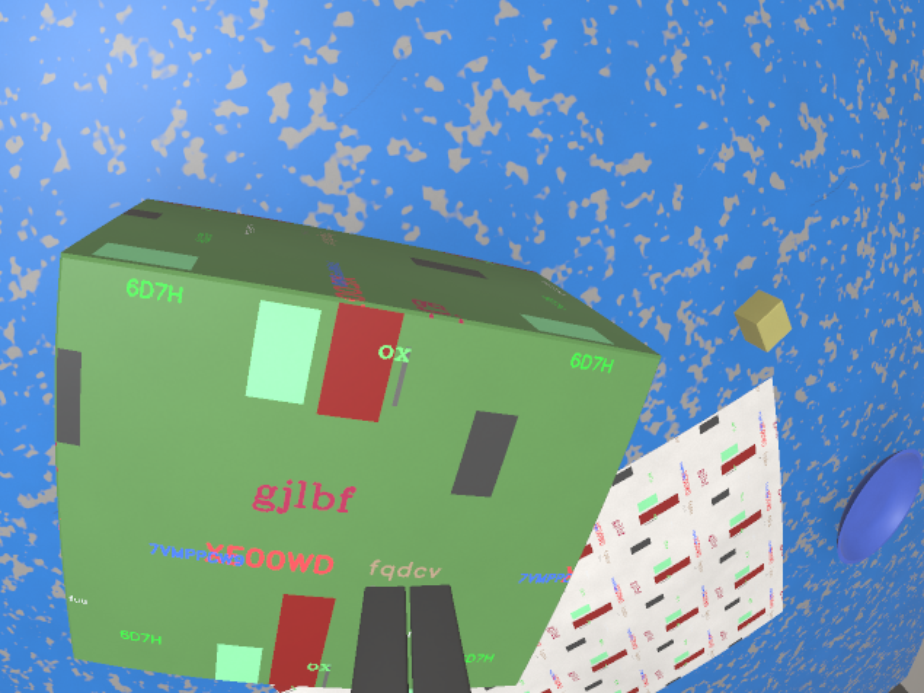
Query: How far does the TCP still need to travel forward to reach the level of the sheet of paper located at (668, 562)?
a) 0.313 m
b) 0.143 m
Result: b)
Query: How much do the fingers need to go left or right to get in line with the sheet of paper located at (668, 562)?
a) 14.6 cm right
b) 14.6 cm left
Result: a)
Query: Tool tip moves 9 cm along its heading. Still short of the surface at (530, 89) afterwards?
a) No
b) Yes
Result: b)
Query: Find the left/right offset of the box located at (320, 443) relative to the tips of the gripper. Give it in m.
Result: 0.019 m left
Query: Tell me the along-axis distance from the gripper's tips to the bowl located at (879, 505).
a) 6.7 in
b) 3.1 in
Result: a)
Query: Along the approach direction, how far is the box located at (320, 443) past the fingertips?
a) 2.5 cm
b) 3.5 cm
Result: b)
